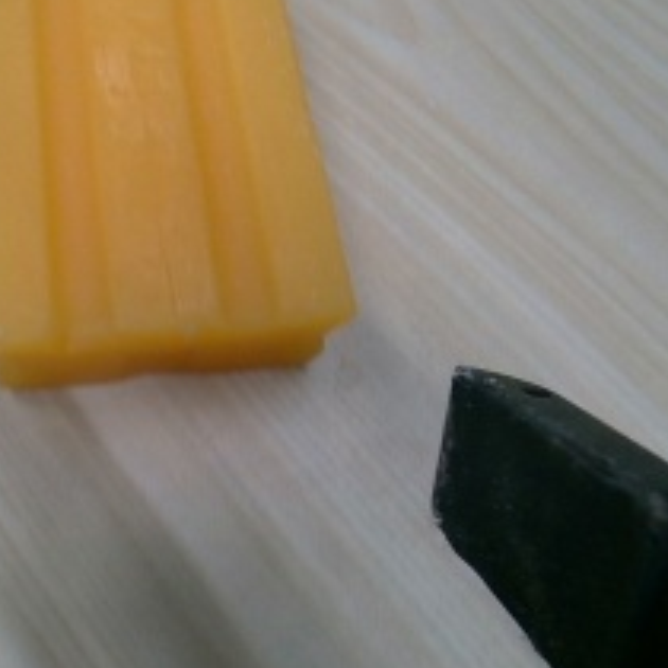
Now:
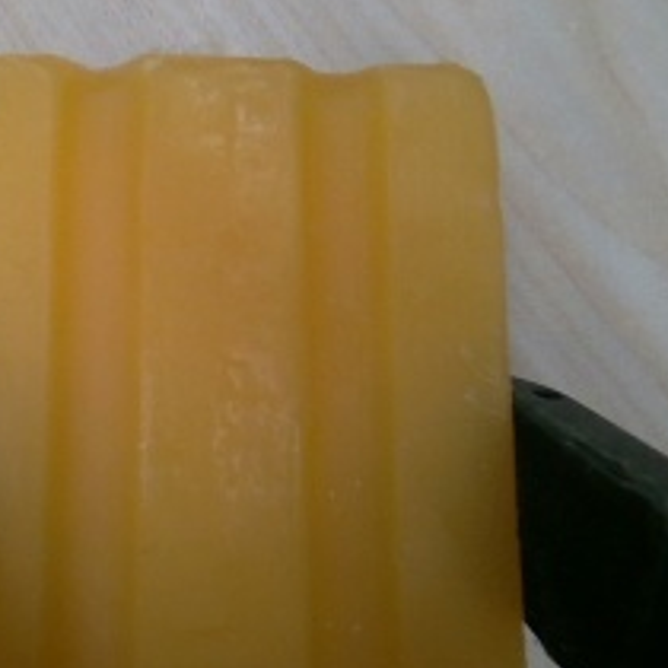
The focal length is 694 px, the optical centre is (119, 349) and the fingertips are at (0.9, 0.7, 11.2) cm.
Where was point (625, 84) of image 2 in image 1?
out of view
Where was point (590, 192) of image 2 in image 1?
[352, 4]
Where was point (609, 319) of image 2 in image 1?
[379, 72]
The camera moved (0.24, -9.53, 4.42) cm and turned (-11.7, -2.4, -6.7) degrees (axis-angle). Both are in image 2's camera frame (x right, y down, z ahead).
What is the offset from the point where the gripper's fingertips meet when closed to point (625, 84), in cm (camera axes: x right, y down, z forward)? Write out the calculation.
In image 1: out of view, so can't triangulate
Depth by eye ~ 12.3 cm
Right of the camera ~ 9.1 cm
Down from the camera ~ -4.8 cm
Offset = (right, down, depth) - fingertips = (9.1, -4.8, 12.3) - (0.9, 0.7, 11.2) = (8.2, -5.5, 1.1) cm
If I closed now, would that point be between the fingertips? no
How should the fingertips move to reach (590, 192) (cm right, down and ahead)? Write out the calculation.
In image 1: (352, 4)
Lens distortion: small
Without the rotation = (352, 4) rotated by (11.7, 2.4, 6.7) degrees = (473, -166)
Shift in y = -166 - 192 = -358 px
Pixels from centre = -166 - 349 = -515 px
Depth = (focal length * move down - pixels from centre * move ahead) / shift = (694 * (-9.53) - (-515) * 4.42) / (-358) = (-6613.82 - (-2276.3)) / (-358) = -4337.52 / (-358) = 12.1 cm
Right of the camera = (x - centre x) * depth / focal length = (590 - 119) * 12.1 / 694 = 8.2 cm
Down from the camera = (y - centre y) * depth / focal length = (192 - 349) * 12.1 / 694 = -2.7 cm
Offset = (right, down, depth) - fingertips = (8.2, -2.7, 12.1) - (0.9, 0.7, 11.2) = (7.3, -3.4, 0.9) cm
If I closed now, would that point be between the fingertips? no
